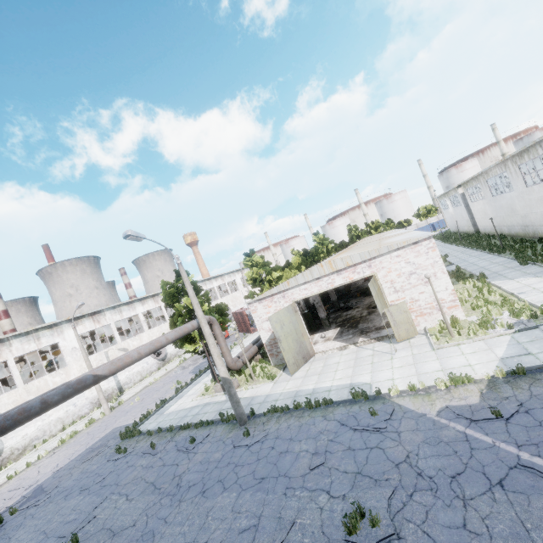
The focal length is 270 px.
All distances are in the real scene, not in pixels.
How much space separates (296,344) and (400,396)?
25.4 ft

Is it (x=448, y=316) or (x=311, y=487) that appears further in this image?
(x=448, y=316)

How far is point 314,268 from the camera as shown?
1752cm

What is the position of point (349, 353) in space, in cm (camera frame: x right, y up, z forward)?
(478, -505, 1673)

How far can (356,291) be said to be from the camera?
1361 inches

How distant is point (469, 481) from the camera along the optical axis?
6.50 m

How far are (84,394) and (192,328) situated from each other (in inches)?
786

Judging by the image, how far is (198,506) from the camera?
30.2 feet

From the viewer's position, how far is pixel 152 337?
121 feet

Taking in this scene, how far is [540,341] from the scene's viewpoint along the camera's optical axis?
34.6 ft

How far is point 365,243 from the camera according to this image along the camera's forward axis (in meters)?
26.7

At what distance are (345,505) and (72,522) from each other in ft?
38.1

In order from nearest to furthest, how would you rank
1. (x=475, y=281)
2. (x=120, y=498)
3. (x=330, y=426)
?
(x=330, y=426) < (x=120, y=498) < (x=475, y=281)

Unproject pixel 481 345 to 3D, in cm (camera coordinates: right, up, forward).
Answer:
(919, -325, 1188)

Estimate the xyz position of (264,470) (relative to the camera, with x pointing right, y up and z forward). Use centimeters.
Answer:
(-26, -707, 965)

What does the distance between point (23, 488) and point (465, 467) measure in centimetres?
2312

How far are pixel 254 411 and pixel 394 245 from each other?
1194cm

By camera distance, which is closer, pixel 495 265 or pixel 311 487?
pixel 311 487

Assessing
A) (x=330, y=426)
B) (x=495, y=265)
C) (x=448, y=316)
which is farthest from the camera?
(x=495, y=265)

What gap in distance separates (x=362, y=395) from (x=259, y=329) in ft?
32.0

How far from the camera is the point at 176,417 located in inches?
695

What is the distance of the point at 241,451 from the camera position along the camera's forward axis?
37.0 feet

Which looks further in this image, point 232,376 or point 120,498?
point 232,376
